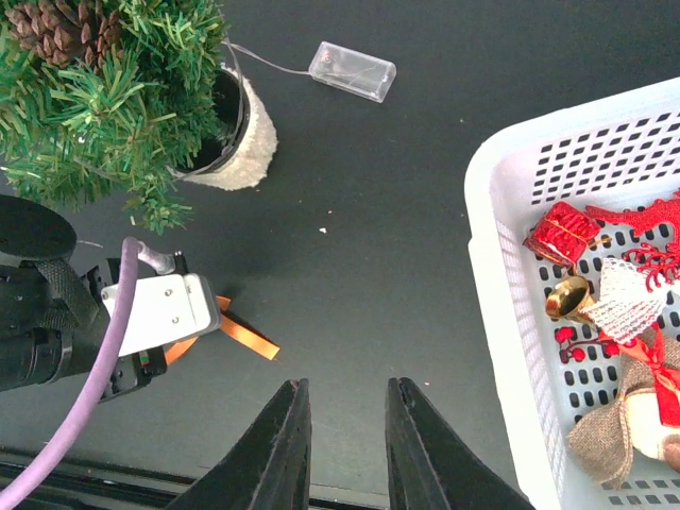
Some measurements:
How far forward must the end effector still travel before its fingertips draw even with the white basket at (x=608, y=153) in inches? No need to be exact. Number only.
8

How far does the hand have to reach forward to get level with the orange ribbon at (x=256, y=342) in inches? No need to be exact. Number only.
9

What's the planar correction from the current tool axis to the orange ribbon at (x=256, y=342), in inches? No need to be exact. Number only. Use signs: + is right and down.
[-3, 7]

